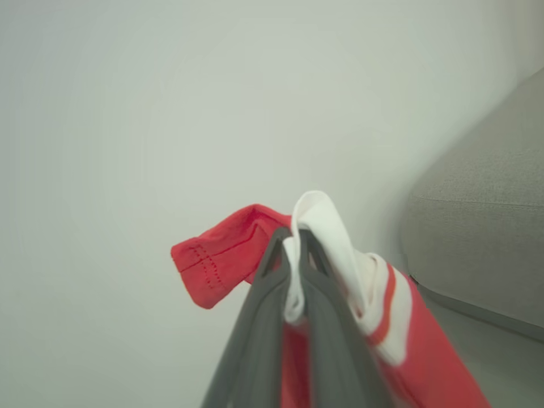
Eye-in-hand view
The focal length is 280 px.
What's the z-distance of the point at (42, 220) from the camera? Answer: 34 centimetres
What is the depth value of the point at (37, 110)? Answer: 31 centimetres
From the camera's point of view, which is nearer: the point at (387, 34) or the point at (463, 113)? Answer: the point at (387, 34)
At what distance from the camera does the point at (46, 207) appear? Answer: 34 centimetres
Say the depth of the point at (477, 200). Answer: 41 centimetres
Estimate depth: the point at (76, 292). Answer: 36 centimetres
